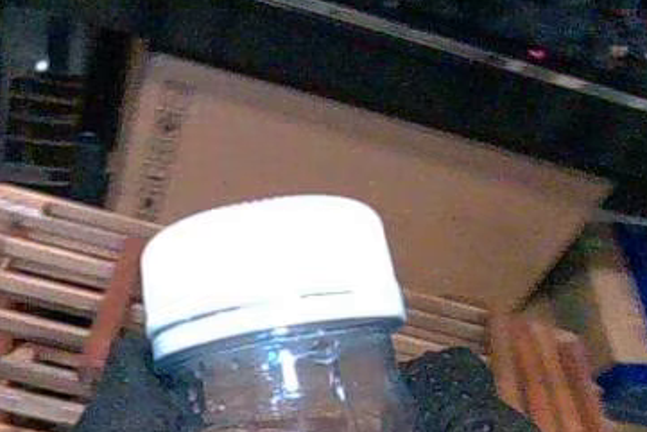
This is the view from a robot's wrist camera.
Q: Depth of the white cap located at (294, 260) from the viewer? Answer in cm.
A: 7.8 cm.
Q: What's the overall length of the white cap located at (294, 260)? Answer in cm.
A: 2.9 cm.
